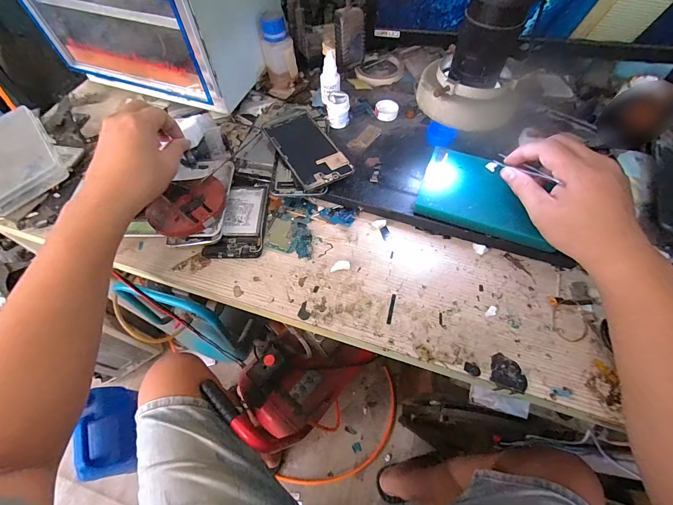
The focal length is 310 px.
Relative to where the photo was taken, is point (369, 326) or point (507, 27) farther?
point (369, 326)

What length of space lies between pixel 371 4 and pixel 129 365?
1114 mm

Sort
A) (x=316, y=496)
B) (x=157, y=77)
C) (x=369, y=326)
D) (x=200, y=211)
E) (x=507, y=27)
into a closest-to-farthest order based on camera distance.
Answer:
1. (x=507, y=27)
2. (x=369, y=326)
3. (x=200, y=211)
4. (x=157, y=77)
5. (x=316, y=496)

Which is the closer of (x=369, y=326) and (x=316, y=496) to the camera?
(x=369, y=326)

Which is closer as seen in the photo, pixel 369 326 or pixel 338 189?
pixel 369 326

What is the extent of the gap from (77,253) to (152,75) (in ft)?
1.039

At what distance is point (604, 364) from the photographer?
0.313m

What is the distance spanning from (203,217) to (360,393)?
0.806 m

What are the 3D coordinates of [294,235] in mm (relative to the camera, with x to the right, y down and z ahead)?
(-54, -21, 399)

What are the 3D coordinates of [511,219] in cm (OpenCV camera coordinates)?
(20.0, -3.8, 35.8)

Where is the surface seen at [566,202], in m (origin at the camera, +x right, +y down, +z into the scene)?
(0.215, -0.047, 0.293)

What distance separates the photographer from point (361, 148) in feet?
1.470

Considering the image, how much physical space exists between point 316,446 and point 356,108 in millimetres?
897

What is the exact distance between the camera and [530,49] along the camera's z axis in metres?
0.486

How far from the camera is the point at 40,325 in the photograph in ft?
0.864

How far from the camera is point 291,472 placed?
874 millimetres

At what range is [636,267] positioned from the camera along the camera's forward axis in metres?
0.268

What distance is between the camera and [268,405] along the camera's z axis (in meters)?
0.718

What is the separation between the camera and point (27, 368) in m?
0.252

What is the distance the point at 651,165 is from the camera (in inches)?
15.59

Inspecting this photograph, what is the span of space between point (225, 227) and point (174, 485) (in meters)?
0.365

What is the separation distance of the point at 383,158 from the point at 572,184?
224mm

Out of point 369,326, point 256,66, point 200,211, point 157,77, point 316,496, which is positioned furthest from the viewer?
point 316,496
